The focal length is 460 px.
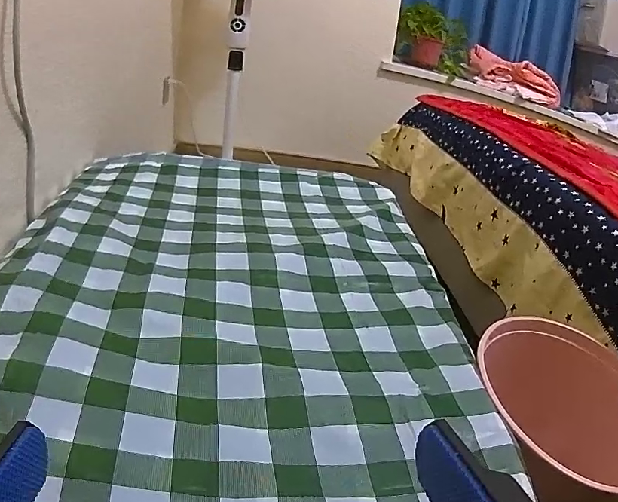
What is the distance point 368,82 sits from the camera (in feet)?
5.545

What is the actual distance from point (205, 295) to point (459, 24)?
2040 millimetres

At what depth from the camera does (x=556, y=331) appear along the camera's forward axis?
1.626 feet

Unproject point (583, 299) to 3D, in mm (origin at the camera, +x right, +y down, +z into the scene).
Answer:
(371, 54, 542)

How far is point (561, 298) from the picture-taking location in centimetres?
58.5

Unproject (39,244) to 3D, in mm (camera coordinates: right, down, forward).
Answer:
(-257, -11, 393)

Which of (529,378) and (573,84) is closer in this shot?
(529,378)

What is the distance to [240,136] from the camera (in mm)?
1705

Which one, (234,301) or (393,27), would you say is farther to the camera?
(393,27)

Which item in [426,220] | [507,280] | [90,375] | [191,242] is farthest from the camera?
[426,220]

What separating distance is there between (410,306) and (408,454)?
0.593ft

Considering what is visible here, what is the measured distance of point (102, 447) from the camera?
0.762ft

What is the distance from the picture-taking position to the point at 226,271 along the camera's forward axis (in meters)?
0.446

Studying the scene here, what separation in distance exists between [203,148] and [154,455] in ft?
5.140

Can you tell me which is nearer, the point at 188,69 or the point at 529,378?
the point at 529,378

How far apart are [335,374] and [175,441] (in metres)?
0.134

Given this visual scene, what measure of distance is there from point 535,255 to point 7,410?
2.248 feet

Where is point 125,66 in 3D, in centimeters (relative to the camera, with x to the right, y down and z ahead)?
(-35.8, -38.6, 84.4)

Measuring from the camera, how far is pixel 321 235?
0.548 m

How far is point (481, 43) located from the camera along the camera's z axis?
222.4 centimetres

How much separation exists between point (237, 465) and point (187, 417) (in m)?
0.048

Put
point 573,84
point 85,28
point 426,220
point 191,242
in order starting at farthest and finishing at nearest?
1. point 573,84
2. point 426,220
3. point 85,28
4. point 191,242

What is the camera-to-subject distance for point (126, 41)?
2.678ft
